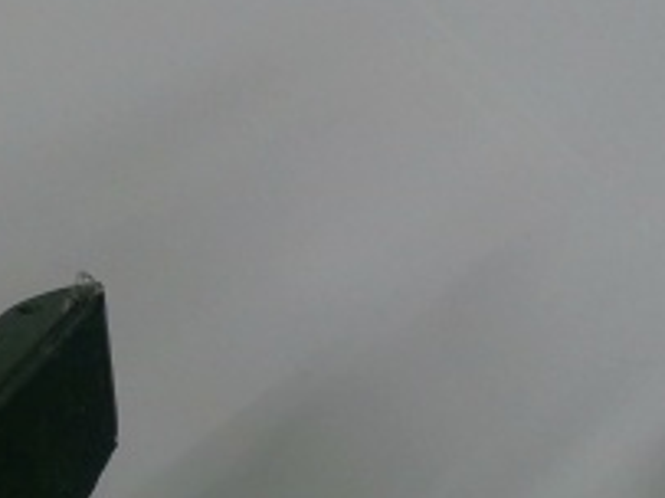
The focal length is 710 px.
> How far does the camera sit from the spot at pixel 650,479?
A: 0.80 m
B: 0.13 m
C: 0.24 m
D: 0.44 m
B
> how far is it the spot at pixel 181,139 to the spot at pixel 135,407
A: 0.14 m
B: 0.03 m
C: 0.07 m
C
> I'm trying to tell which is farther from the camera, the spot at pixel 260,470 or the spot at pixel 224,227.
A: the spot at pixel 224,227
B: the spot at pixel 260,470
A
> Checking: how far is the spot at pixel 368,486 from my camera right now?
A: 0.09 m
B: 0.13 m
B
